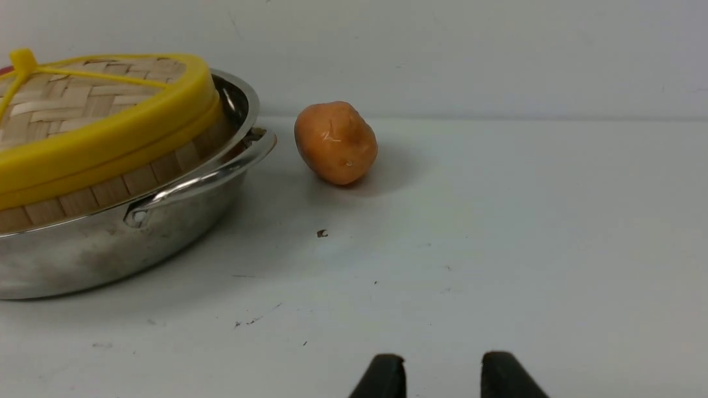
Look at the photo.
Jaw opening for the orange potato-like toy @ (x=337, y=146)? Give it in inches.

2.8

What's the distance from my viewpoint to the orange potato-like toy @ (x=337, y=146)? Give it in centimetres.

44.5

